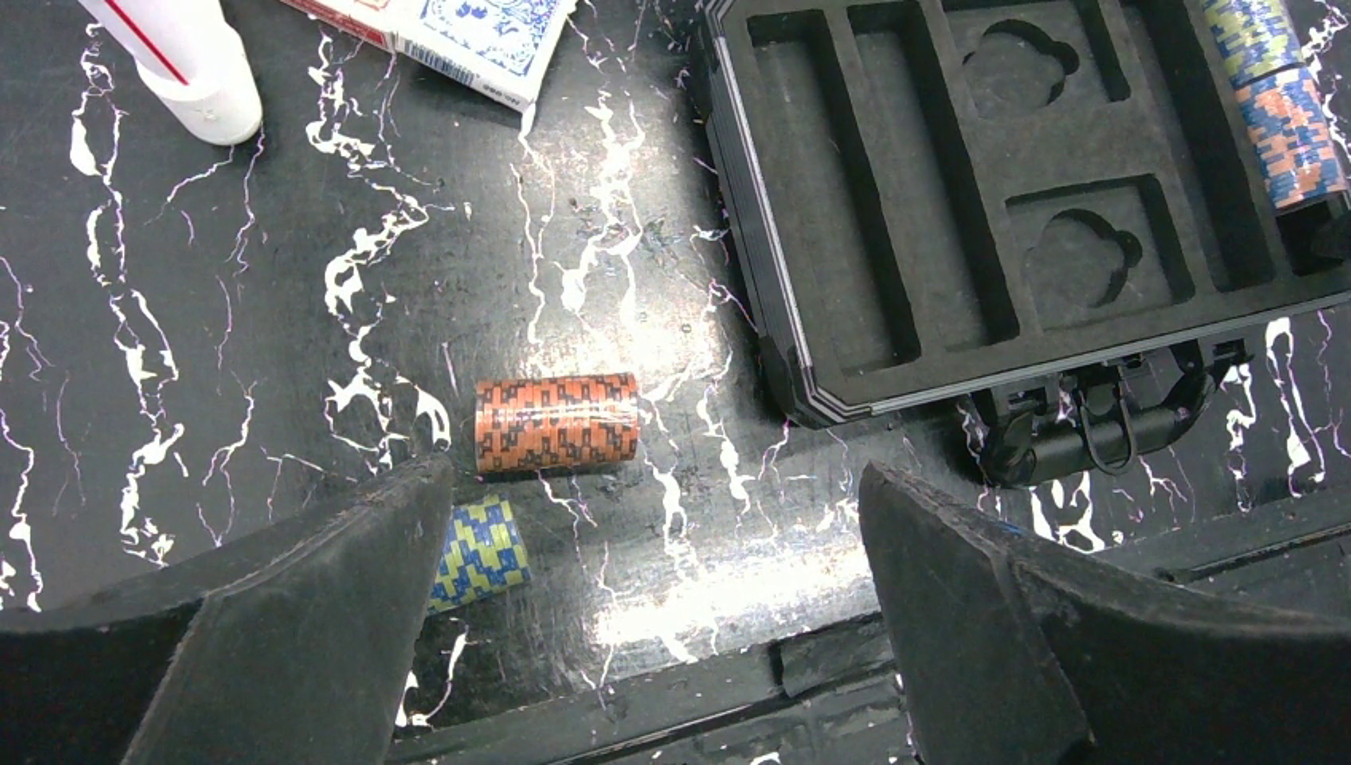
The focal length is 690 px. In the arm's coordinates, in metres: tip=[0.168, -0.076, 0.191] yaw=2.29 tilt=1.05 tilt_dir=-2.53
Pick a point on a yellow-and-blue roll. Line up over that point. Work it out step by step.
Yellow-and-blue roll: pixel (480, 550)
Where the gripper would land: (585, 486)
Offset right in the image: about -0.044 m
Offset up in the image: about -0.027 m
Image right, in the arm's axes = (cos(yaw), sin(yaw)) = (cos(2.29), sin(2.29)) = (-0.659, 0.752)
Image up, in the arm's axes = (-sin(yaw), cos(yaw)) = (-0.752, -0.659)
Move = offset right * image right + offset up * image up = -0.044 * (-0.659, 0.752) + (-0.027) * (-0.752, -0.659) = (0.049, -0.015) m
Goal = tip + move = (0.168, -0.076) + (0.049, -0.015) = (0.217, -0.091) m
Length of the move = sqrt(0.049^2 + (-0.015)^2) = 0.051 m
Lined up already (within 0.02 m)? 0.051 >= 0.02, so no
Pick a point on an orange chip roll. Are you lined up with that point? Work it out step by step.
Orange chip roll: pixel (555, 421)
Where the gripper would land: (585, 486)
Offset right in the image: about -0.015 m
Offset up in the image: about 0.025 m
Image right, in the arm's axes = (cos(yaw), sin(yaw)) = (cos(2.29), sin(2.29)) = (-0.659, 0.752)
Image up, in the arm's axes = (-sin(yaw), cos(yaw)) = (-0.752, -0.659)
Move = offset right * image right + offset up * image up = -0.015 * (-0.659, 0.752) + 0.025 * (-0.752, -0.659) = (-0.009, -0.028) m
Goal = tip + move = (0.168, -0.076) + (-0.009, -0.028) = (0.159, -0.104) m
Length of the move = sqrt((-0.009)^2 + (-0.028)^2) = 0.029 m
Lined up (within 0.02 m)? 0.029 >= 0.02, so no
